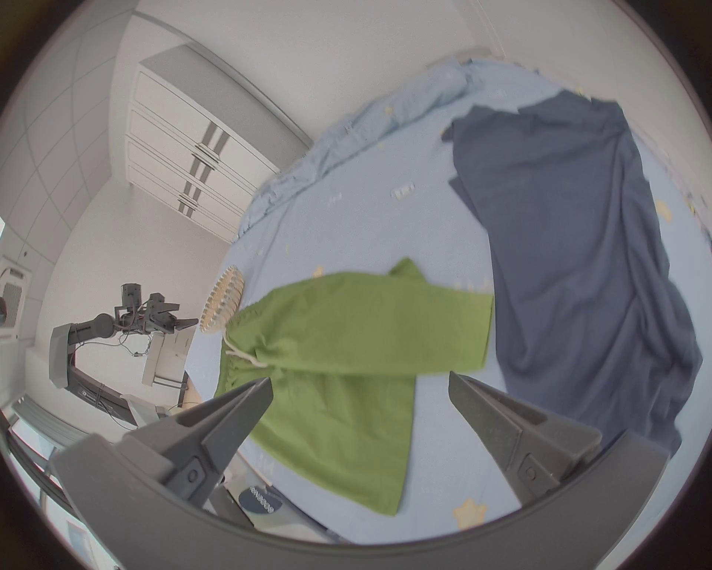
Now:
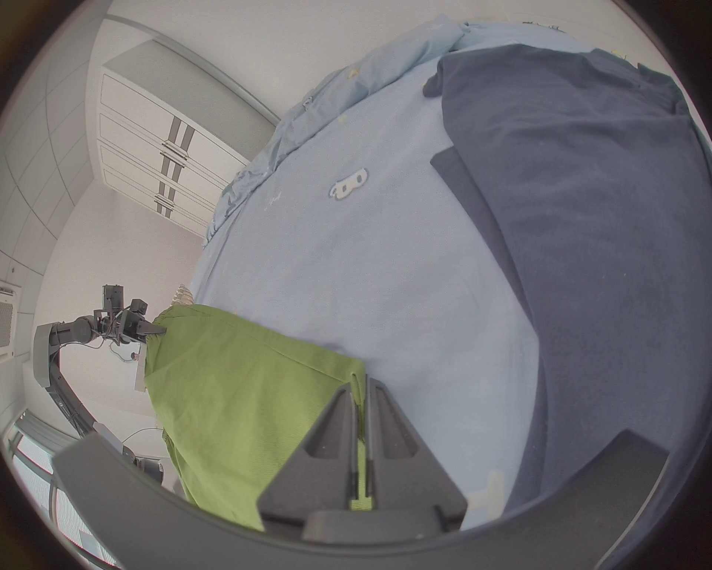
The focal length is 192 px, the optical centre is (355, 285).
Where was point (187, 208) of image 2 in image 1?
[211, 209]
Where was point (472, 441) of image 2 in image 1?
[476, 269]
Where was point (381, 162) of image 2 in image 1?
[422, 180]
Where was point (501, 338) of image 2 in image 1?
[478, 239]
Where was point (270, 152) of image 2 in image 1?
[317, 163]
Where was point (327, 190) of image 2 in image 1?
[387, 193]
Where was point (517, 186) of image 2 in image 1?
[482, 192]
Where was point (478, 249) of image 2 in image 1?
[468, 215]
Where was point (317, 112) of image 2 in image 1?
[360, 136]
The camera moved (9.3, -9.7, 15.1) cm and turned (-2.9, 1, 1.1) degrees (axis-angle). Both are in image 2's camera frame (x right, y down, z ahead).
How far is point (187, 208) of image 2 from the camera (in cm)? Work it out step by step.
In image 1: (211, 209)
Lens distortion: too large to triangulate
Estimated depth ≈ 147.6 cm
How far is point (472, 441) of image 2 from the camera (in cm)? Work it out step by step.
In image 1: (476, 269)
Lens distortion: too large to triangulate
Estimated depth ≈ 5.8 cm
